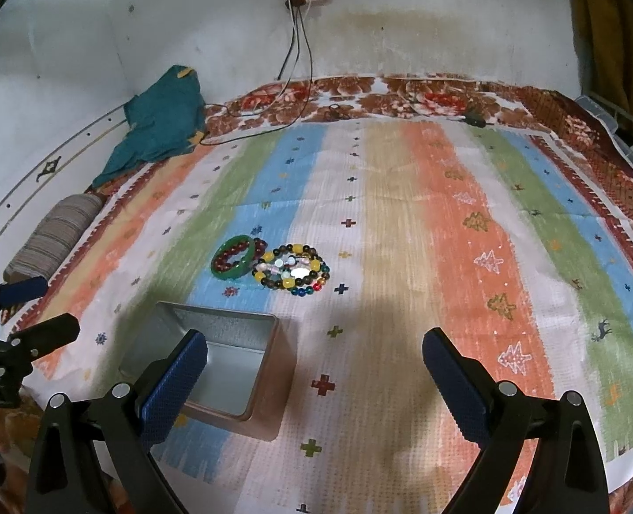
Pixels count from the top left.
Prompt: The spot at pixel (524, 238) is how far from the camera, in millimeters? Say it as you would aloud.
Response: Three hundred ten millimetres

Prompt: Looking at this photo, what's the depth of the spot at pixel (444, 425), in millimeters? Say it as you would aloud.
Response: One hundred seventy-five millimetres

Prompt: What depth would a depth sensor at the camera report for the spot at pixel (125, 193), in millimeters? Say it as you would aloud.
Response: Six hundred fifty-four millimetres

